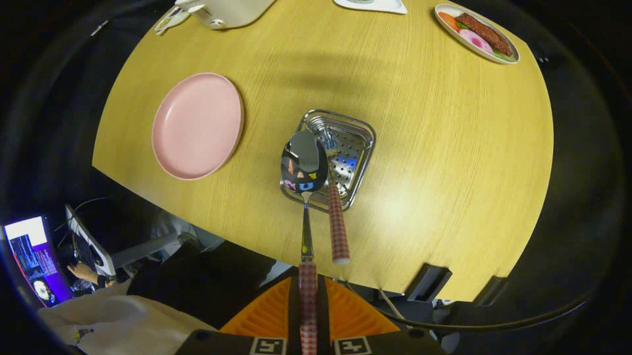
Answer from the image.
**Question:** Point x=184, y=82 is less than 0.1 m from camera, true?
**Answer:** no

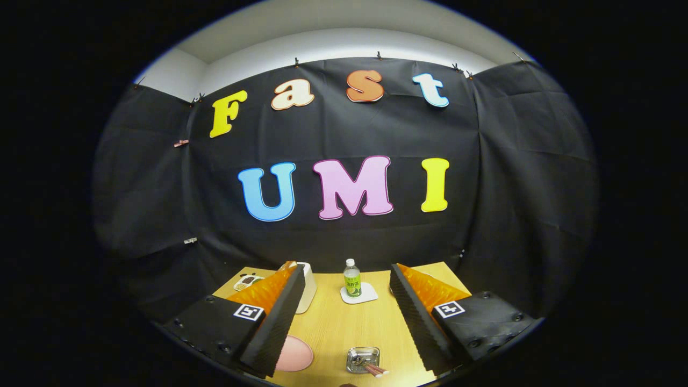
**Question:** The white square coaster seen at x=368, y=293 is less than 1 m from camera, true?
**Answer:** yes

